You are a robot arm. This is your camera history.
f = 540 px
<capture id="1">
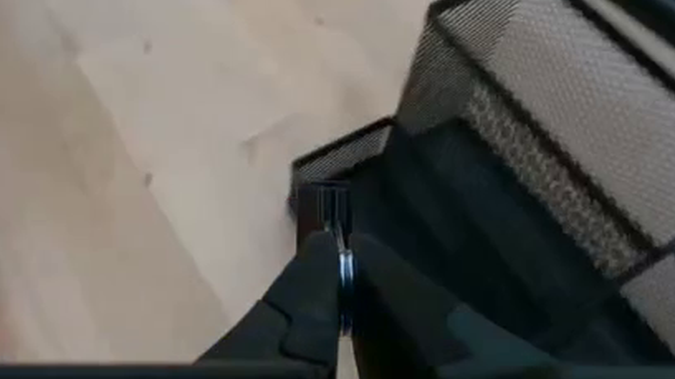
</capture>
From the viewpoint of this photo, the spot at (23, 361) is 20 centimeters away.
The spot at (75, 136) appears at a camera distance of 25 centimeters.
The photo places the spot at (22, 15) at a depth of 29 centimeters.
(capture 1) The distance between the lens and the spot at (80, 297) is 22 centimeters.
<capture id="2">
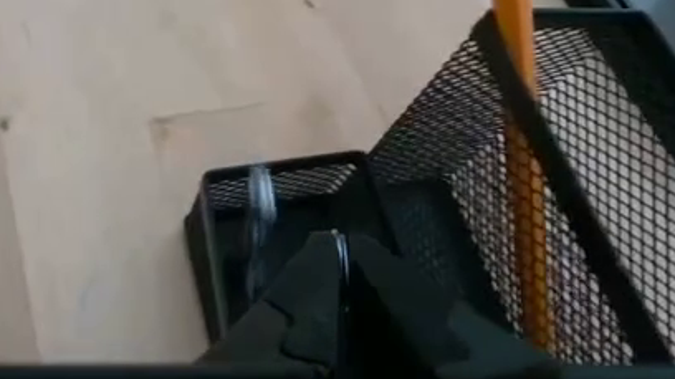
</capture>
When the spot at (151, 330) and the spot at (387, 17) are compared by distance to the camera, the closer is the spot at (151, 330).
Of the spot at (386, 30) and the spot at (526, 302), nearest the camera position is the spot at (526, 302).
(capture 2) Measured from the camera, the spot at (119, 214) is 17 centimeters away.
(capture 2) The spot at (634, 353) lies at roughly 12 centimeters from the camera.
